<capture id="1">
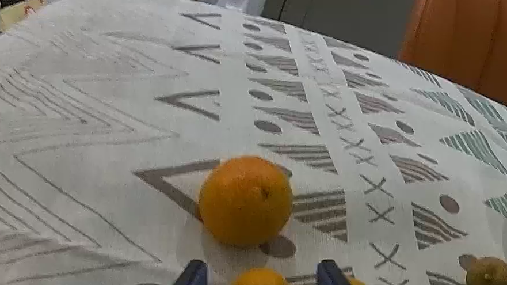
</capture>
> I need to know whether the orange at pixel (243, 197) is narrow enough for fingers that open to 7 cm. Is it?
Yes.
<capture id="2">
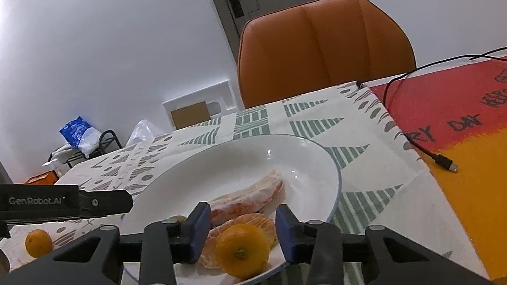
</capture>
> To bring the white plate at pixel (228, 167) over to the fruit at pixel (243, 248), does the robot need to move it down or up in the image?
Down.
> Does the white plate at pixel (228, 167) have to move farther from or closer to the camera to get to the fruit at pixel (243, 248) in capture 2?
Closer.
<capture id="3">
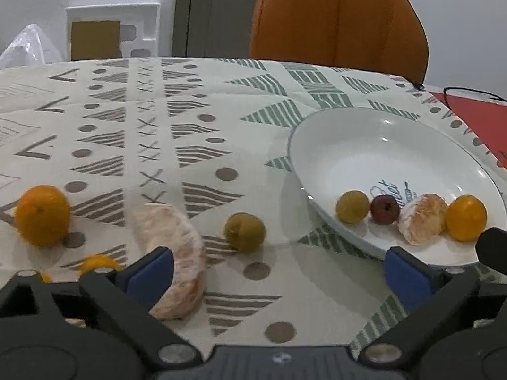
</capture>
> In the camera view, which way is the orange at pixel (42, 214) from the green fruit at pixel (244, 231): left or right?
Left.
